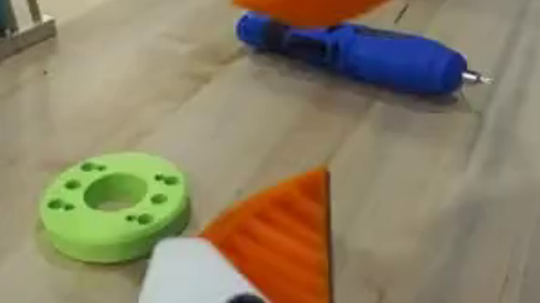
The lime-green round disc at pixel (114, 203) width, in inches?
3.3in
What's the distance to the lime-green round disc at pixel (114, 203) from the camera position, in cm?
43.0cm
